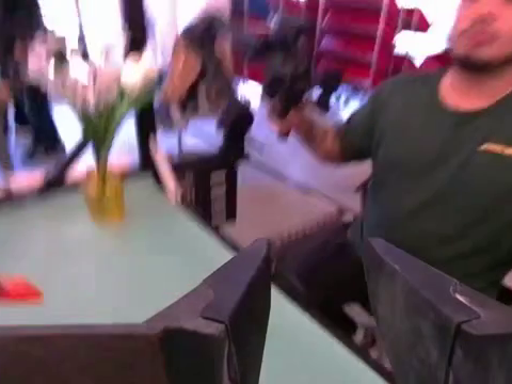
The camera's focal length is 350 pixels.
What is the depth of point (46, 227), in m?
0.606
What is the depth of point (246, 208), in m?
2.610
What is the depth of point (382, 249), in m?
0.095
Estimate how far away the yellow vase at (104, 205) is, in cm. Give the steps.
Actual size ≈ 8.7 cm
Edges: (104, 177), (104, 223)
Apparent size = 223 − 177 = 46 px
Distance from the camera = focal length × actual size ÷ apparent size = 350 × 8.7 ÷ 46 = 66.2 cm
